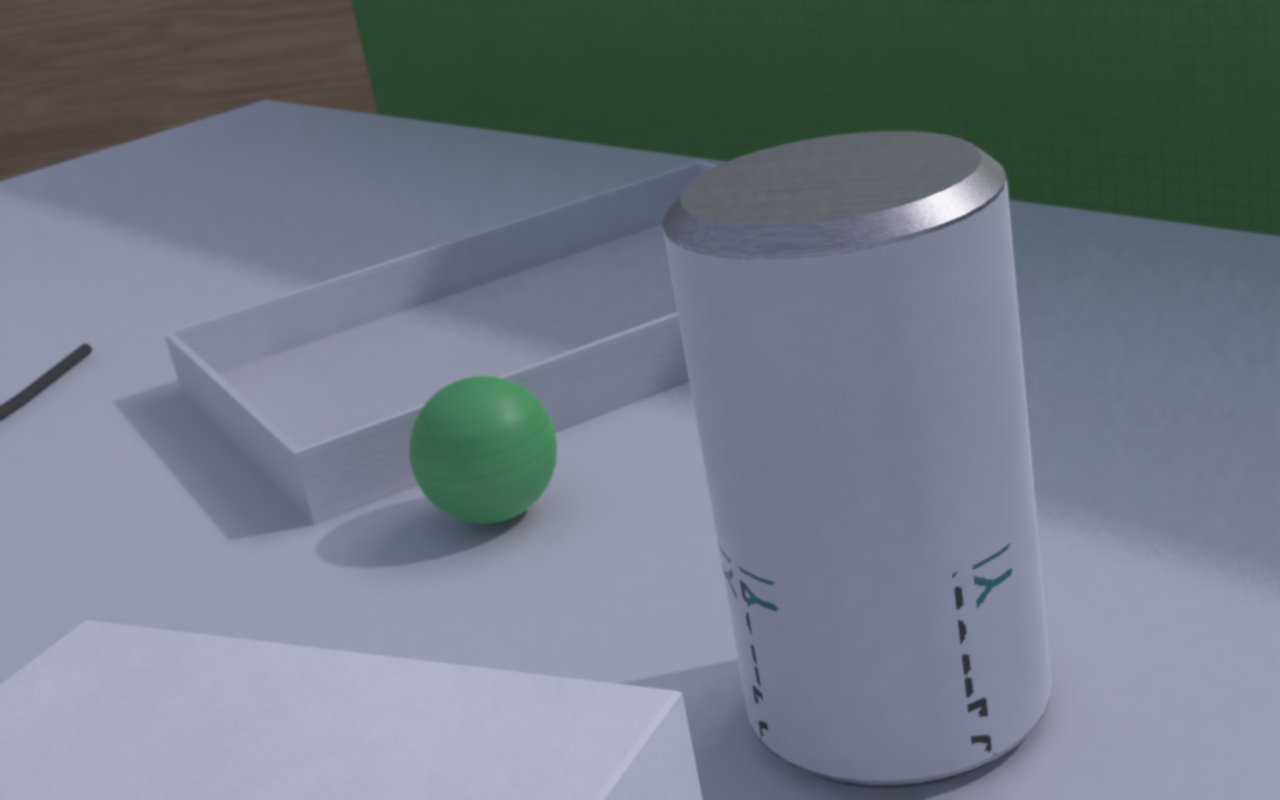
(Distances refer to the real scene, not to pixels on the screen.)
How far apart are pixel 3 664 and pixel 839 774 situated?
0.25 m

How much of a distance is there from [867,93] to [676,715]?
64.1 cm

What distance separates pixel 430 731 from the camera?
25.0cm

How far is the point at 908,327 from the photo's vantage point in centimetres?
29.6

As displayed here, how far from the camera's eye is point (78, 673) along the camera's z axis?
0.940 feet

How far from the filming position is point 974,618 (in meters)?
0.32

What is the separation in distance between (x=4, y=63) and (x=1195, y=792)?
13.946 feet

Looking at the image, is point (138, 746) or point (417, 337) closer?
point (138, 746)

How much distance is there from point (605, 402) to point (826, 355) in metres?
0.25

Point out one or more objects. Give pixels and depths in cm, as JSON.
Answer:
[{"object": "ball", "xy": [483, 449], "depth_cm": 45.9}, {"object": "tray", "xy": [441, 339], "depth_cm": 63.1}]

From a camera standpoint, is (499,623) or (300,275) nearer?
(499,623)

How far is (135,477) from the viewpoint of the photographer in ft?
1.85

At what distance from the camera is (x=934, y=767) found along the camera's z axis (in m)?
0.33

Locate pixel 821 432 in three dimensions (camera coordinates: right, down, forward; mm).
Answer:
(33, 6, 304)

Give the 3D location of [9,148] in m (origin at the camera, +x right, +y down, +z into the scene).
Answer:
(-1.607, -0.641, 4.213)

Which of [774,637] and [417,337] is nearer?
[774,637]

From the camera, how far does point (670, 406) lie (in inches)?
21.29

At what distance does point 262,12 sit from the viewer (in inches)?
152.92
